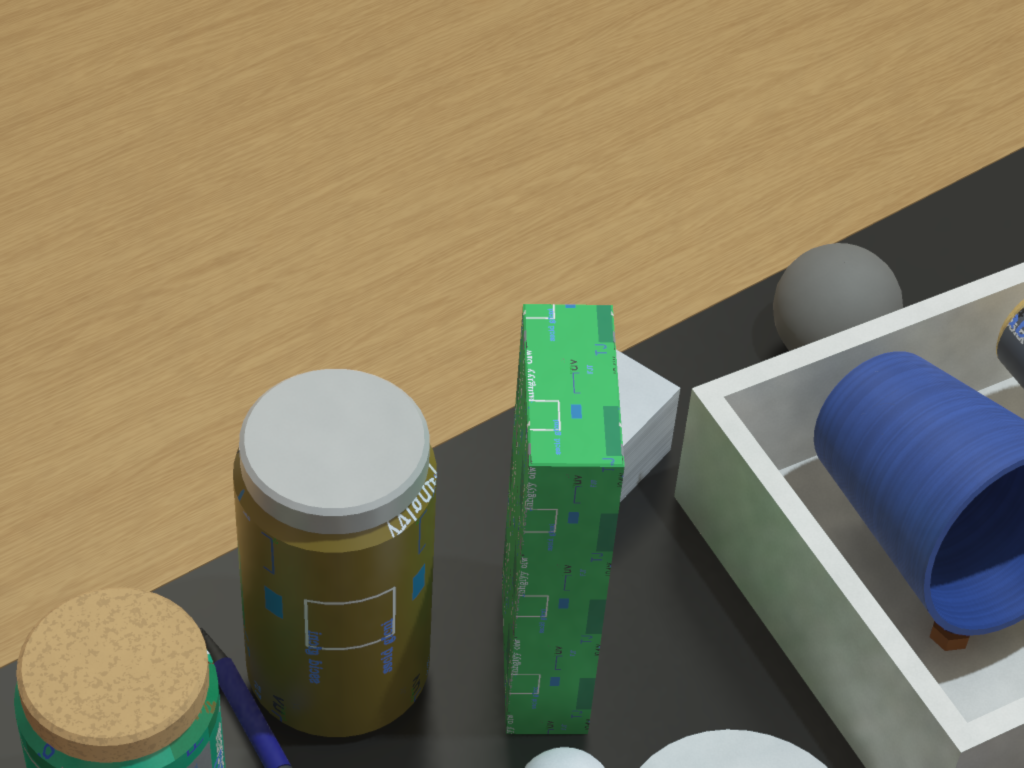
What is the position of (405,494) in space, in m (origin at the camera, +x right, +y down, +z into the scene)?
(-0.039, 0.041, 0.842)

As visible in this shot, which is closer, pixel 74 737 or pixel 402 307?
pixel 74 737

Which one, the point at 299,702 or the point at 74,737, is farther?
the point at 299,702

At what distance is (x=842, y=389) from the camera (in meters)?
0.976

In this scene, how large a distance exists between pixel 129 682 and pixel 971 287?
0.428 metres

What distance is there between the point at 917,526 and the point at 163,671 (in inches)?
12.00

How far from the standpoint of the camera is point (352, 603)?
0.869 m

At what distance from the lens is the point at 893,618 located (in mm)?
995

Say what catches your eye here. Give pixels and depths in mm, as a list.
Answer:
- box [560, 515]: 838 mm
- cup [923, 479]: 919 mm

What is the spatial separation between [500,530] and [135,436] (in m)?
1.013

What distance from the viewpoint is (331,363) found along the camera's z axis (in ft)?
6.710

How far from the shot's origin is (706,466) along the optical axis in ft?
3.258

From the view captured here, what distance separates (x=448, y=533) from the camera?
1017 mm

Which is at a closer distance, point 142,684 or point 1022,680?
point 142,684

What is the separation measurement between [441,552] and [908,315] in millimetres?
231

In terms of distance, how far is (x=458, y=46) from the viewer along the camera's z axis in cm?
233.0

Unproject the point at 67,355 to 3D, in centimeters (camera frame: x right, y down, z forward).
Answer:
(-39.4, -2.5, 203.6)

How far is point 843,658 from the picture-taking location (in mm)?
933
